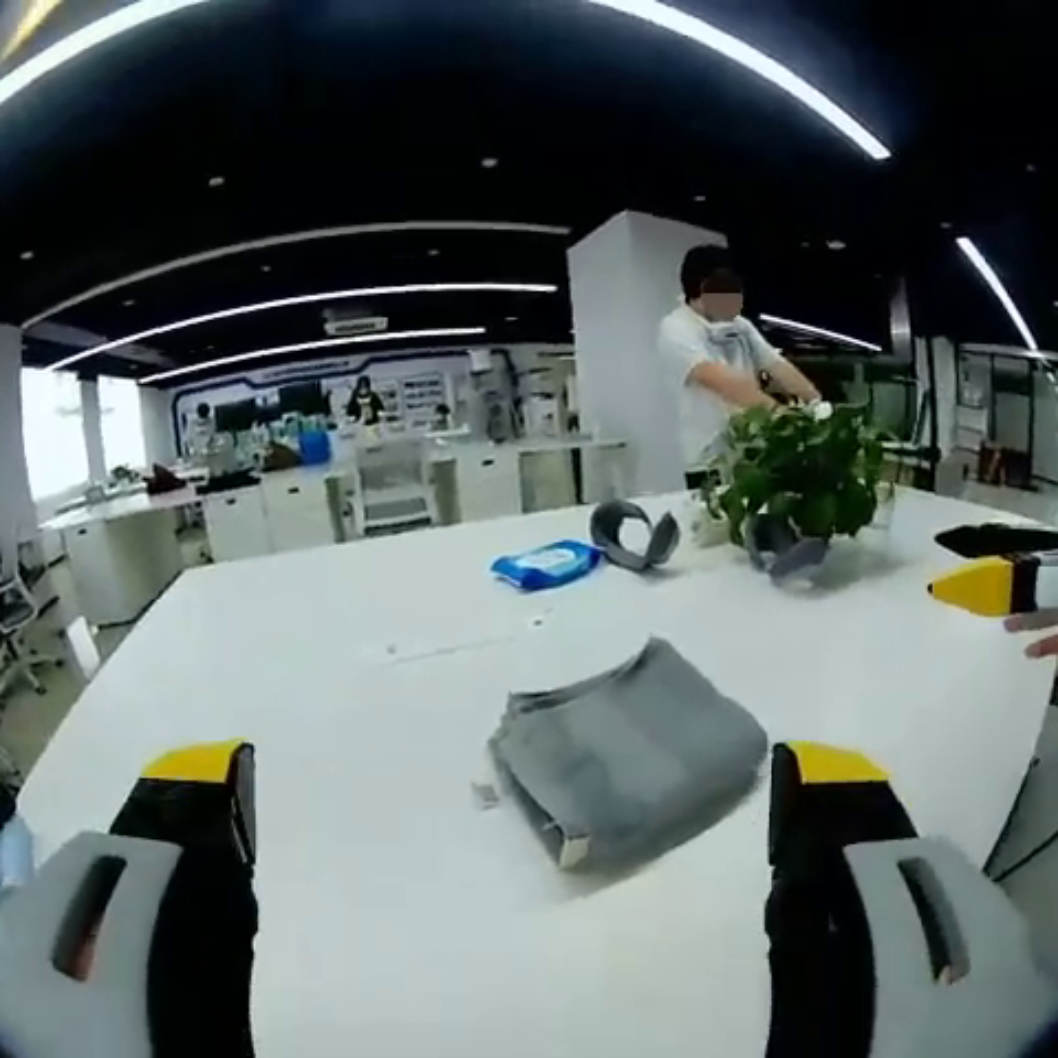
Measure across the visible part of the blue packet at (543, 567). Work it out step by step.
Actual size ≈ 18.3 cm
Edges: (502, 579), (600, 552)
Size in pixels = sqrt((600 - 502)^2 + (579 - 552)^2) = 102 px
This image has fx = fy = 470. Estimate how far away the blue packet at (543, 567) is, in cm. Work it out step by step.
Depth = focal length * actual size / size in pixels = 470 * 18.3 / 102 = 84.3 cm
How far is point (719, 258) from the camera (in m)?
1.45
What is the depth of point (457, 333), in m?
5.63
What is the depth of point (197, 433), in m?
4.86
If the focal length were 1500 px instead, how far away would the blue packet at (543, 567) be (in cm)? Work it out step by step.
Depth = focal length * actual size / size in pixels = 1500 * 18.3 / 102 = 269.1 cm
